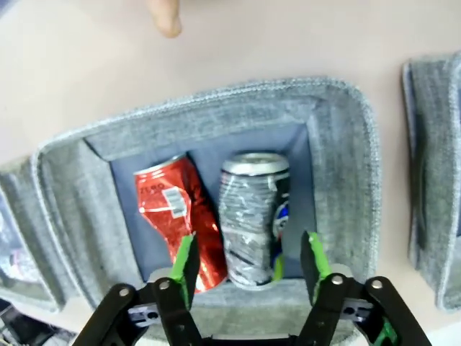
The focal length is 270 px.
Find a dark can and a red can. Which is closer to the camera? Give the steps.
Dark can: at (251, 208), depth ≈ 19.0 cm
Red can: at (173, 213), depth ≈ 22.1 cm
Comparison: 19.0 < 22.1
Closer to the camera: dark can
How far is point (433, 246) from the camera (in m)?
0.176
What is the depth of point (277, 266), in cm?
21.1
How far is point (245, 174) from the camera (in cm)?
18.6
